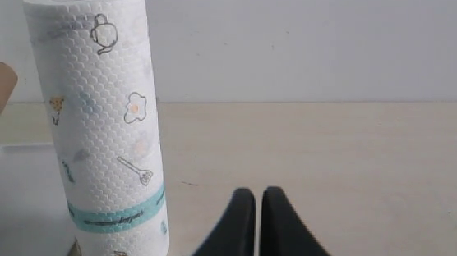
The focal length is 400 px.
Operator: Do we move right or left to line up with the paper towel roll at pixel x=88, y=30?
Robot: It's left for the paper towel roll at pixel x=88, y=30.
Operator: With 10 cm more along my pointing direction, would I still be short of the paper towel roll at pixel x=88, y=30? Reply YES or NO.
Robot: YES
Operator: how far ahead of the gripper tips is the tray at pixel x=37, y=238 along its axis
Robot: Looks like 24.5 cm.
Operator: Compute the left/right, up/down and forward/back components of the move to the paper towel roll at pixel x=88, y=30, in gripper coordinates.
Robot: In the tool frame, the offset from the fingertips to the paper towel roll at pixel x=88, y=30 is 11.4 cm to the left, 2.5 cm up and 17.4 cm forward.
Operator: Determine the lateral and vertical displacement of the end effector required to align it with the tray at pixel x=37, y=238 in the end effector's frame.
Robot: Go 22.5 cm to the left and 19.8 cm down.
